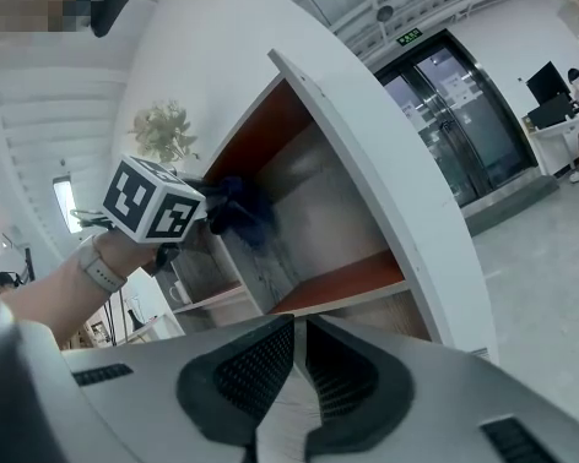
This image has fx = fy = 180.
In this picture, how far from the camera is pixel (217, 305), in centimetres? Around 66 centimetres
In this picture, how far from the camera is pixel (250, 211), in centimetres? Around 35 centimetres
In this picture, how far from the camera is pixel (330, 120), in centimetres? Around 18 centimetres
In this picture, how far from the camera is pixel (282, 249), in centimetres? Around 43 centimetres
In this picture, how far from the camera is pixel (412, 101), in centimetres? Around 196 centimetres
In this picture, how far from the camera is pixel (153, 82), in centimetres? Around 64 centimetres
